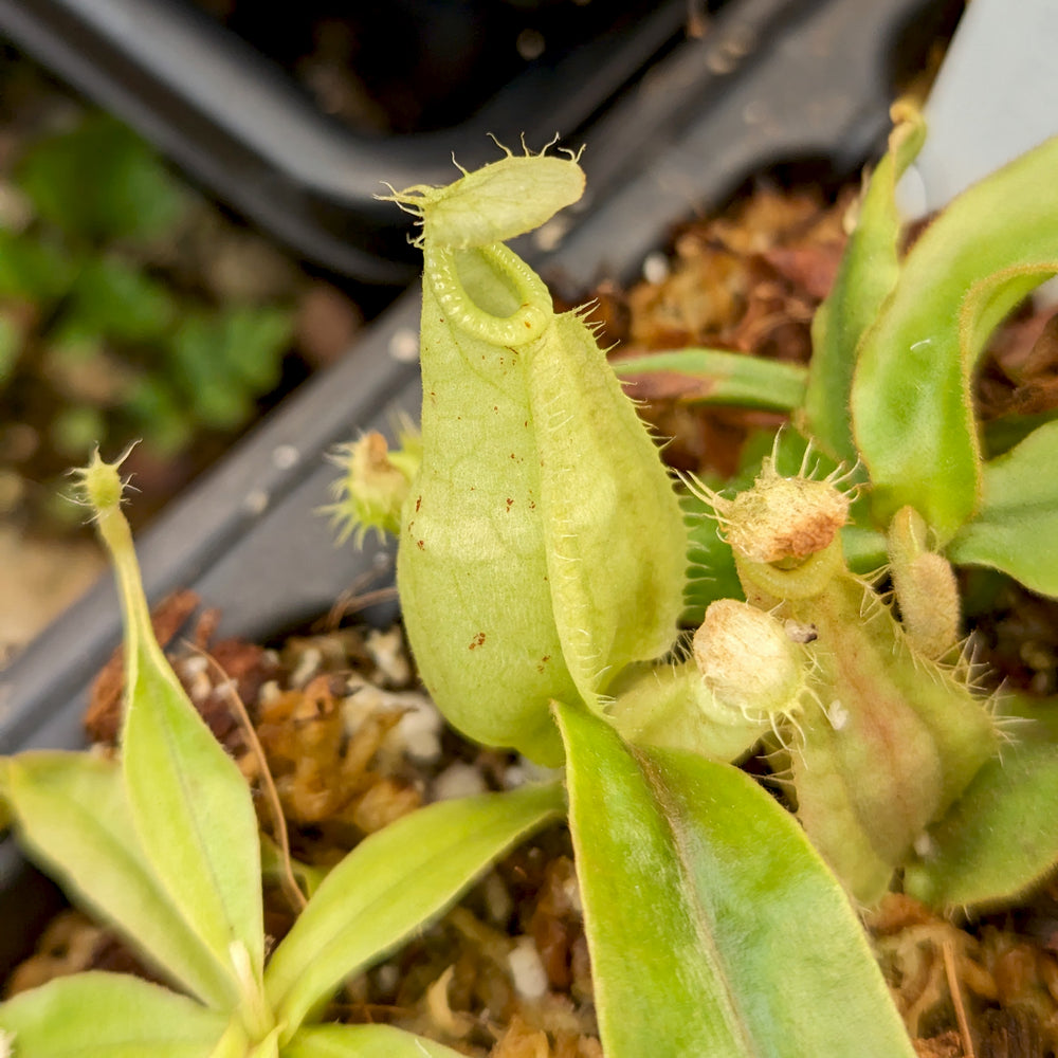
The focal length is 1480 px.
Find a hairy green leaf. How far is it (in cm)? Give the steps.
Position in the image: (179, 771)
Edges: (90, 467), (242, 983)
Size in pixels = √((242 − 90)² + (983 − 467)²) = 538 px
Actual size ≈ 3.4 cm
Depth = focal length × actual size ÷ size in pixels = 1480 × 3.4 ÷ 538 = 9.4 cm
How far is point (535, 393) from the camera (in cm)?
7.9
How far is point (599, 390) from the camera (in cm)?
8.2
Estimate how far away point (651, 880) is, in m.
0.079
